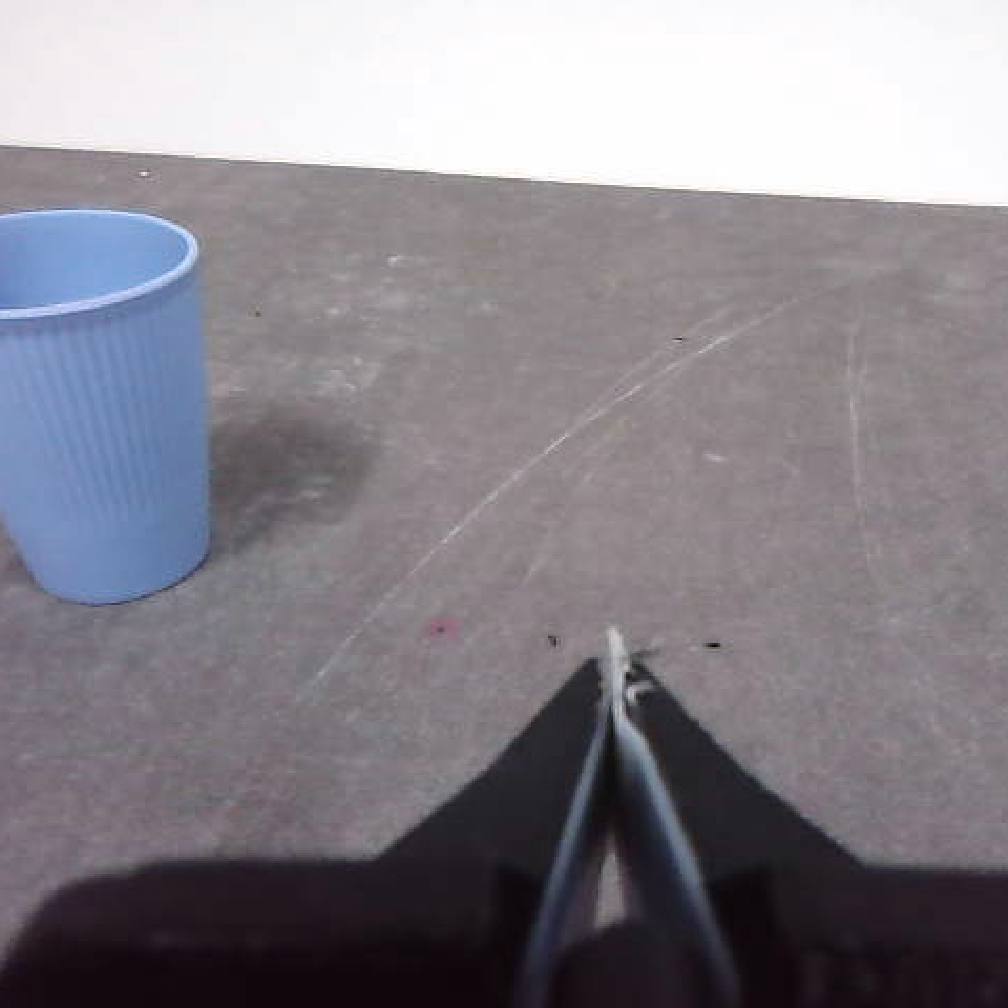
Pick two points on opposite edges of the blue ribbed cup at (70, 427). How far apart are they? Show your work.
Physical size ≈ 12.2 cm
Endpoints: (56, 210), (83, 602)
Size in pixels = √((83 − 56)² + (602 − 210)²) = 393 px
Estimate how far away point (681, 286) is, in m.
0.56
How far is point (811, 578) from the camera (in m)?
0.34
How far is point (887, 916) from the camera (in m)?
0.06
